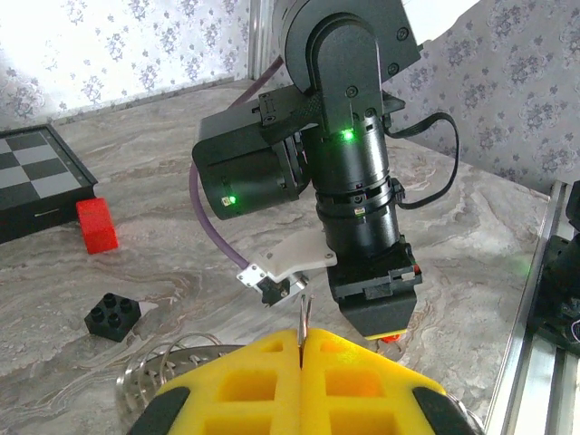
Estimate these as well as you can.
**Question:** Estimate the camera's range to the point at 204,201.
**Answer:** 47.1 centimetres.

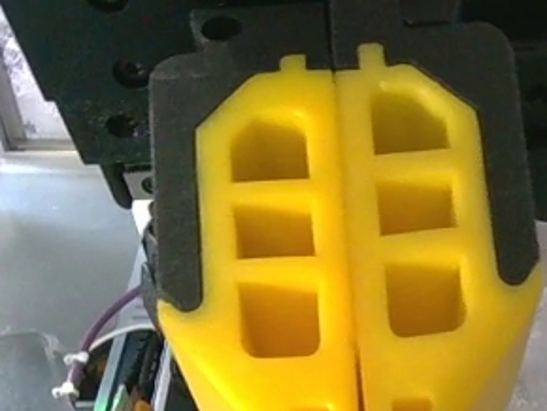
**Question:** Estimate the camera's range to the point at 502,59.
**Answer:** 10.6 centimetres.

